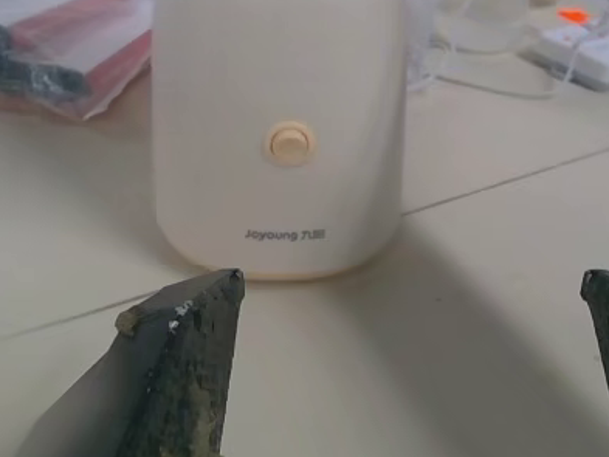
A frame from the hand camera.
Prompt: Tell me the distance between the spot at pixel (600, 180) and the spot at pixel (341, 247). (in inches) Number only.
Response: 8.8

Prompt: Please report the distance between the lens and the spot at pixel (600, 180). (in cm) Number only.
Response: 41.2

